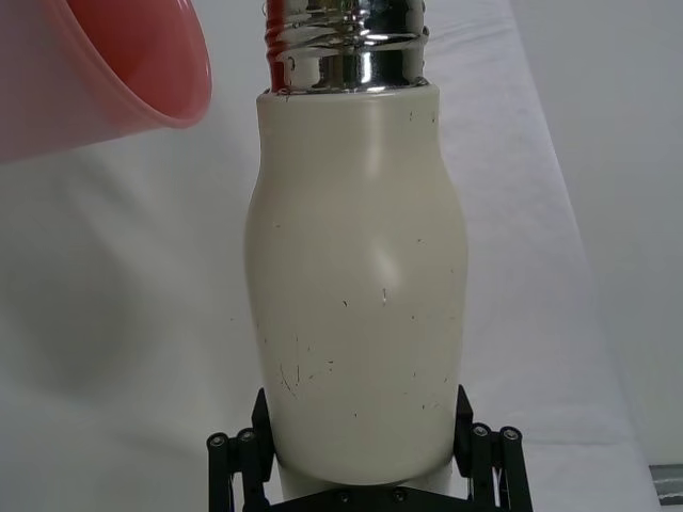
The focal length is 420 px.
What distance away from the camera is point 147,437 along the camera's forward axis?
0.644ft

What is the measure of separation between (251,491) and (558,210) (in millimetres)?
489

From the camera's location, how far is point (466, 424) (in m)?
0.152

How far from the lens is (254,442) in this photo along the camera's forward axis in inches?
5.79

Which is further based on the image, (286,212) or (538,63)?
(538,63)

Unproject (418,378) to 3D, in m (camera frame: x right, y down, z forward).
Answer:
(0.022, 0.035, 0.125)

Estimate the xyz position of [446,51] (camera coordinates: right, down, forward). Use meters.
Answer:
(0.142, -0.296, 0.585)

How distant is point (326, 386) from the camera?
0.406 feet

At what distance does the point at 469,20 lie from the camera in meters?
0.586

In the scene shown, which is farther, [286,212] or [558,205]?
[558,205]

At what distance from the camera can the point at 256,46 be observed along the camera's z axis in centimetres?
44.9

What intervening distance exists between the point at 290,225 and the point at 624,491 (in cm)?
50.7

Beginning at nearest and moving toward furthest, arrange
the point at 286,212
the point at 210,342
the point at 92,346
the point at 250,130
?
the point at 286,212
the point at 92,346
the point at 210,342
the point at 250,130

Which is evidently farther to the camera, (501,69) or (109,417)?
(501,69)

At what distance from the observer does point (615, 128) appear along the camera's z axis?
20.31 inches

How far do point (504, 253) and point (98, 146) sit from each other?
0.441 metres

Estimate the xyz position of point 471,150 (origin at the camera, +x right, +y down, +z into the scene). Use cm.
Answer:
(16.5, -14.7, 54.9)

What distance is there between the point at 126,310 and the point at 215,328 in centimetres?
7.4

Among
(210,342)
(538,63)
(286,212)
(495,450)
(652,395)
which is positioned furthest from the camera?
(652,395)

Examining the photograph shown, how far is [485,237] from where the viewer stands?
20.50 inches

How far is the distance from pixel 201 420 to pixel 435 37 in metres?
0.581

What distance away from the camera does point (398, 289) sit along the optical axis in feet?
0.362

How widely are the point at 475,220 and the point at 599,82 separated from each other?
239 mm
